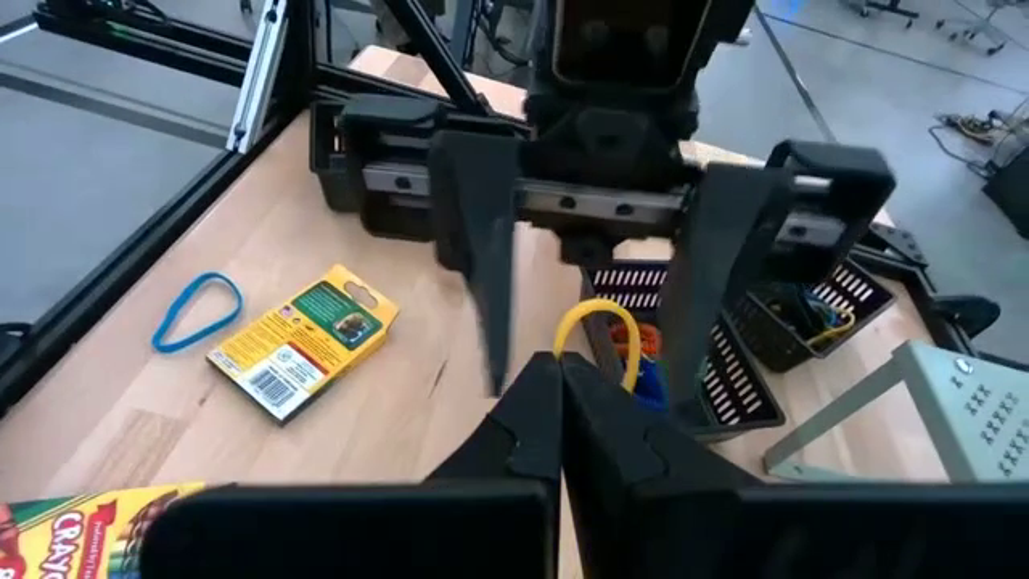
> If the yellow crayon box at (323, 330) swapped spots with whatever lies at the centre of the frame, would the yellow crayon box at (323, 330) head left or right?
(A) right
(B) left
A
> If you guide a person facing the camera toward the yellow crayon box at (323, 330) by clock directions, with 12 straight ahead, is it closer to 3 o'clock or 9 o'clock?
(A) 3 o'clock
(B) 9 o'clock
A
